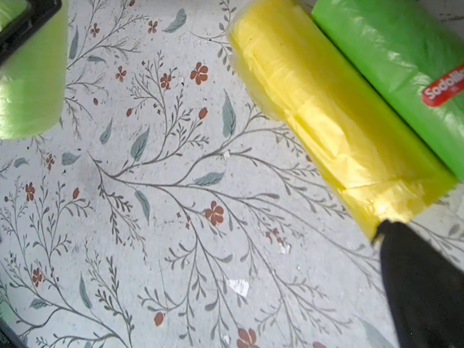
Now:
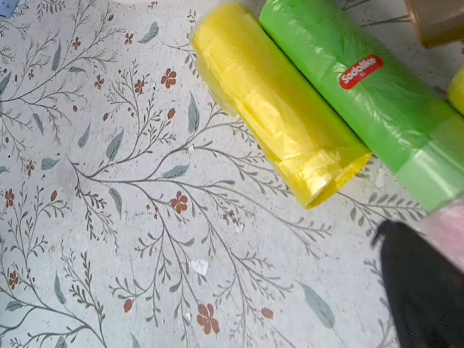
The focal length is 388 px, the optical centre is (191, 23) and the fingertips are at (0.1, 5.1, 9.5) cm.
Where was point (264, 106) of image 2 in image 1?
[323, 121]
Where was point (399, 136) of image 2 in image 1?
out of view
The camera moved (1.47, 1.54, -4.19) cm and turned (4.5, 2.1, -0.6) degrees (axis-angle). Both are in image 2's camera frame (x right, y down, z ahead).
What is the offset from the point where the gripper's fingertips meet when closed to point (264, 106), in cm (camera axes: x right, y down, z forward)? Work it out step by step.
Match in image 1: (323, 121)
Lens distortion: small
With the camera's turn undone = (323, 121) rotated by (-4.5, -2.1, 0.6) degrees = (309, 154)
Disparity in y = 154 − 106 = 48 px
Pixels from centre = 154 − 23 = 131 px
Depth = (focal length × move down − pixels from centre × move ahead) ÷ disparity = (388 × 1.54 − 131 × (-4.19)) ÷ 48 = (597.52 − (-548.89)) ÷ 48 = 1146.41 ÷ 48 = 23.9 cm
Right of the camera ≈ 4.6 cm
Down from the camera ≈ 4.8 cm
Offset = (right, down, depth) − fingertips = (4.6, 4.8, 23.9) − (0.1, 5.1, 9.5) = (4.5, -0.3, 14.4) cm
If I closed now, would that point be between the fingertips? no
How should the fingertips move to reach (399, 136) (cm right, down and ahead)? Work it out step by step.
Match in image 1: out of view, so can't triangulate
Depth ≈ 19.8 cm
Right of the camera ≈ 10.7 cm
Down from the camera ≈ 5.4 cm
Offset = (right, down, depth) − fingertips = (10.7, 5.4, 19.8) − (0.1, 5.1, 9.5) = (10.6, 0.3, 10.3) cm
If I closed now, would that point be between the fingertips? no
